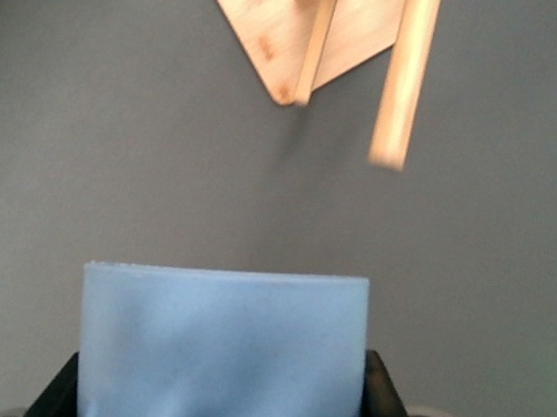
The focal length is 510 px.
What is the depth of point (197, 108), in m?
0.471
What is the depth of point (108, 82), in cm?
46.3
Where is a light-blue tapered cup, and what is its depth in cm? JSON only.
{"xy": [221, 378], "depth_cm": 11.9}
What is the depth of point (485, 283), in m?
0.528
